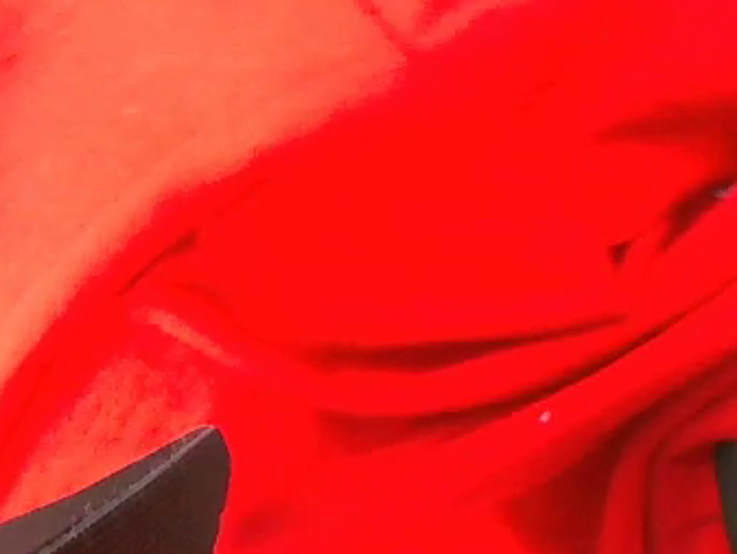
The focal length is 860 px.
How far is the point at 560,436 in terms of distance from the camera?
138 millimetres

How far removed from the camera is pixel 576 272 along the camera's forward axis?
140 mm

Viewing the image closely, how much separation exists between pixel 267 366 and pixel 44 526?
2.38 inches

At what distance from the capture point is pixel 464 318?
0.145 meters

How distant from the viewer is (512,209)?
0.474ft

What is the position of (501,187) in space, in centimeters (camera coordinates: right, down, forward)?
(2.3, -1.5, 14.5)

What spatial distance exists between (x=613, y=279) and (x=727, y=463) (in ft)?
0.122

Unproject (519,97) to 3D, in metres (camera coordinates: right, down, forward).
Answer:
(0.025, -0.029, 0.141)

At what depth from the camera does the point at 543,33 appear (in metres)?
0.136

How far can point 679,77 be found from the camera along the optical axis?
0.423ft

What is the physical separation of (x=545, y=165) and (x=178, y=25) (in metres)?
0.075

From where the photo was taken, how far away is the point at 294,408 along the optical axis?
156 mm

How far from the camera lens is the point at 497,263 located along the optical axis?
0.145 meters

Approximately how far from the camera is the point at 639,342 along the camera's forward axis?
0.444 ft

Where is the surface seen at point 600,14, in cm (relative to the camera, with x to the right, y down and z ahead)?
(3.6, -4.1, 13.3)

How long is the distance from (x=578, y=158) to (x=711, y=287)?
0.030 meters
